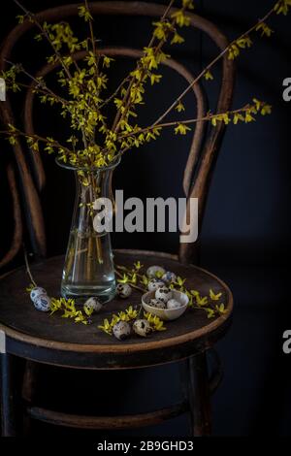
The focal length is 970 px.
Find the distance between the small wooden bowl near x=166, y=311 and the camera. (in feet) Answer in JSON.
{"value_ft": 5.2}
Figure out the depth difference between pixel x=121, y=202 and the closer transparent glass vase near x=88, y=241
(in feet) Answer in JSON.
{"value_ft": 1.4}
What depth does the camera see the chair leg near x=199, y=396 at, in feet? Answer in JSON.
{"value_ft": 5.5}
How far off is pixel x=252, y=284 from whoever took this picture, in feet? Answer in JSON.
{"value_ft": 6.9}
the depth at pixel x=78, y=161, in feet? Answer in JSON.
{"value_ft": 5.3}
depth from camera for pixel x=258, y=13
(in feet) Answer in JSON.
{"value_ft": 6.4}
